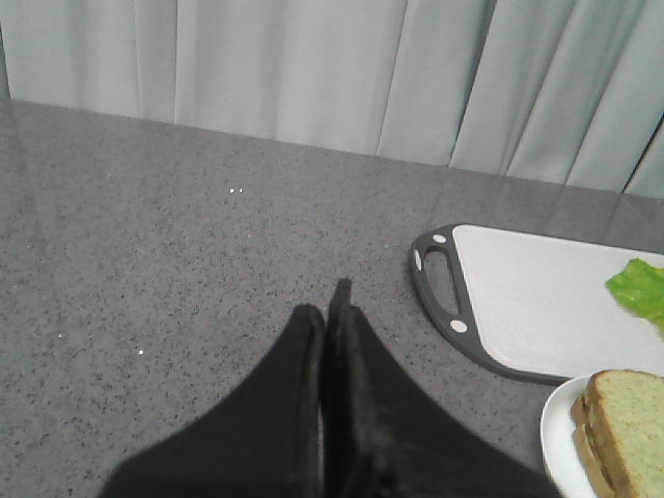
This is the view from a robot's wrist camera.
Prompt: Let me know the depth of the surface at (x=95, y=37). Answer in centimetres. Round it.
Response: 72 cm

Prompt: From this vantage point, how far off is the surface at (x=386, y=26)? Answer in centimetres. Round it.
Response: 69 cm

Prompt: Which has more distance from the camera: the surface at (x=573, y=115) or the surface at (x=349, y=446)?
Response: The surface at (x=573, y=115)

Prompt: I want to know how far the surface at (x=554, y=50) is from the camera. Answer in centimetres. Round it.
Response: 70 cm

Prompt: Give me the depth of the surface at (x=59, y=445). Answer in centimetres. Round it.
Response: 33 cm

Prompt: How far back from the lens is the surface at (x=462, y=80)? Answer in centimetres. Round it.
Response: 73 cm

